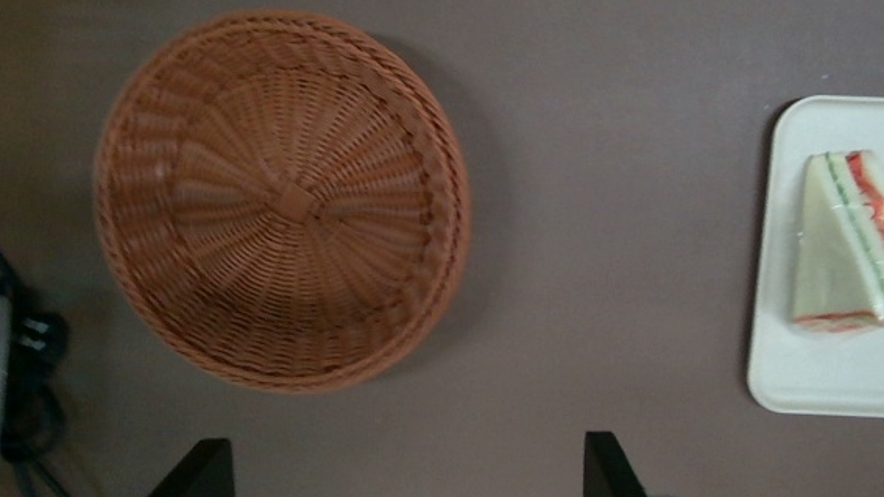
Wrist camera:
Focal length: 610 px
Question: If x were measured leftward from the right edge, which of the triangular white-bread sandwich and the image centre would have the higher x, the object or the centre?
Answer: the centre

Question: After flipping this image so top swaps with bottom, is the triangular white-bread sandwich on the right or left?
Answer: right

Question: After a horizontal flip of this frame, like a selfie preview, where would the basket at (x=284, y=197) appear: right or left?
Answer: right

